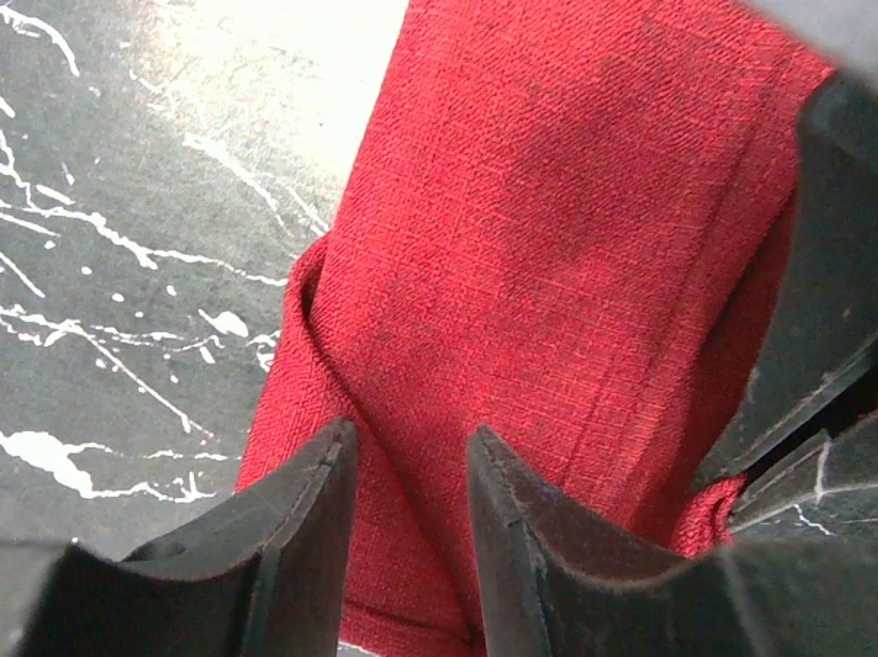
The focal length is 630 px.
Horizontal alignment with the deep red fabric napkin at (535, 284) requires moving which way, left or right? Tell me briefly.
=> Going by the photo, right.
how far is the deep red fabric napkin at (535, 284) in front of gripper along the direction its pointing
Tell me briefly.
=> Approx. 0.030 meters.
